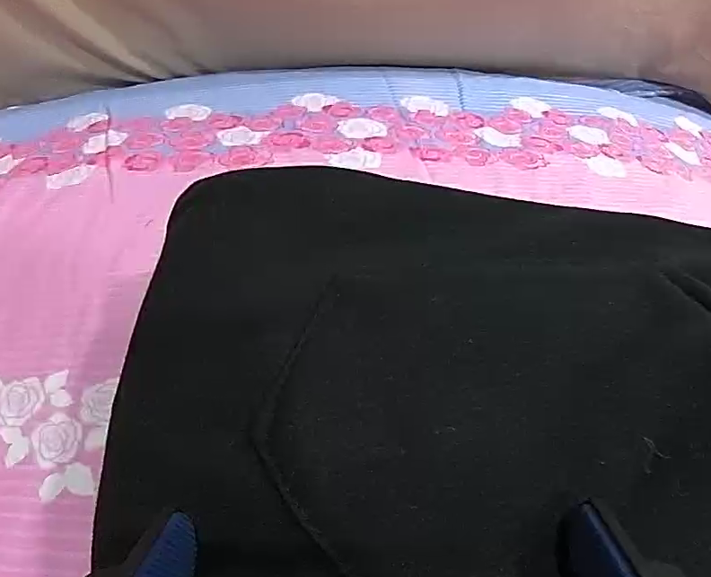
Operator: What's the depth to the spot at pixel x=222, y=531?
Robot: 4.8 inches
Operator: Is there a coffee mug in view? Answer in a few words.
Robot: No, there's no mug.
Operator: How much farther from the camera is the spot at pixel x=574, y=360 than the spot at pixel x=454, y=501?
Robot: 1.3 inches
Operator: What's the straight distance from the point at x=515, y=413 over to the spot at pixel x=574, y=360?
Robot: 1.1 inches
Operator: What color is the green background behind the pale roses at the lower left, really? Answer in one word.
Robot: Pink
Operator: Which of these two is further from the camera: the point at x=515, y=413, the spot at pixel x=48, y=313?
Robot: the spot at pixel x=48, y=313
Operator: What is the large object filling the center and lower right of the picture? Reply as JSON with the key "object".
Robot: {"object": "black cloth garment"}
